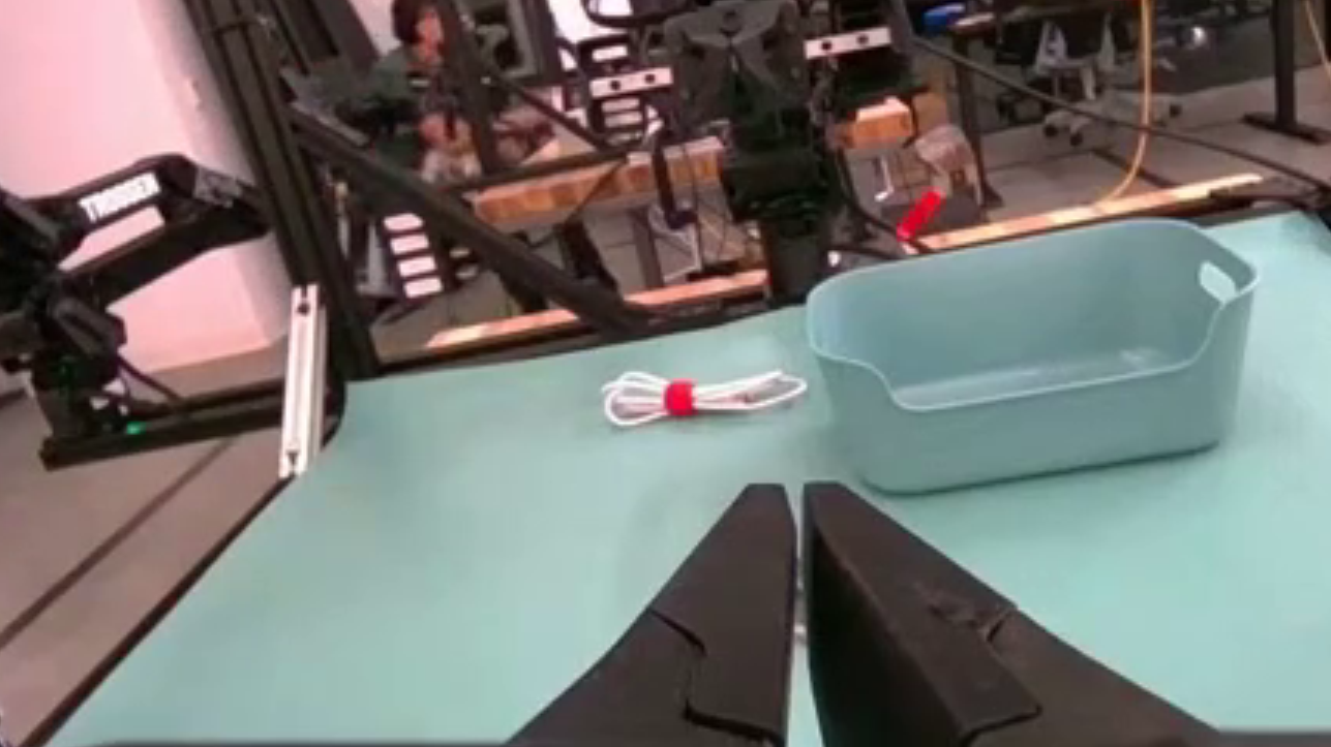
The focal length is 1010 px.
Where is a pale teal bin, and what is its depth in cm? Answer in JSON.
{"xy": [1037, 354], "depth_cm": 57.0}
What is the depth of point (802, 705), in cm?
35.3
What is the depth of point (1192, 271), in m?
0.511
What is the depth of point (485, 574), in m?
0.484
